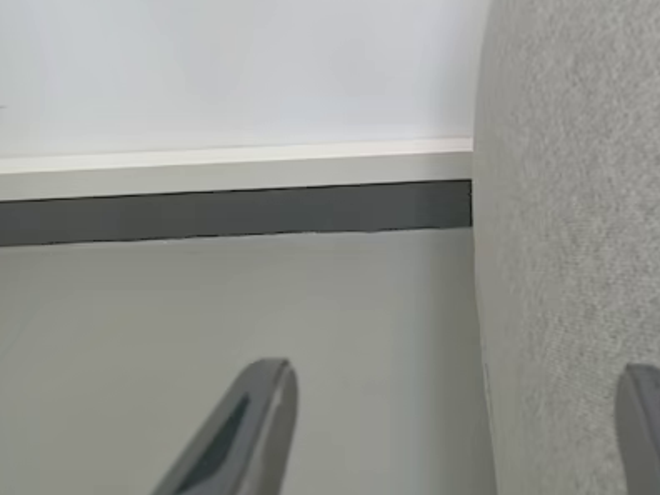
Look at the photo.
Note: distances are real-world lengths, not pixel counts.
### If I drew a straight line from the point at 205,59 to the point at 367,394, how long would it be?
0.221 m.

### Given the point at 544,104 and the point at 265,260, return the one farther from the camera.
The point at 265,260.

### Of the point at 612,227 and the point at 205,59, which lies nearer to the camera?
The point at 612,227.

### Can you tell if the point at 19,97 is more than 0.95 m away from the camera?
No.

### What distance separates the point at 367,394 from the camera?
0.480 m.

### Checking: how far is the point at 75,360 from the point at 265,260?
0.136 m.

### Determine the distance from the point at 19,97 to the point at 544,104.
0.414 m.

